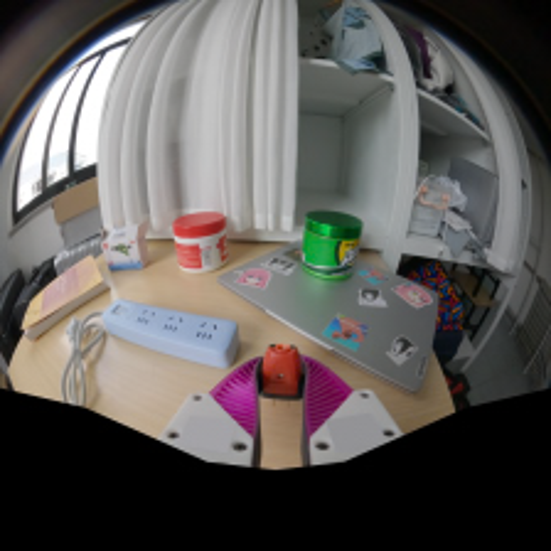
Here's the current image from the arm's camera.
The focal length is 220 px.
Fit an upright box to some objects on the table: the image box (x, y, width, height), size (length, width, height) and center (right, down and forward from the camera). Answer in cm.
1. blue power strip: [103, 300, 136, 69], [18.3, 4.4, 3.2], [-12.9, 6.7, 21.7] cm

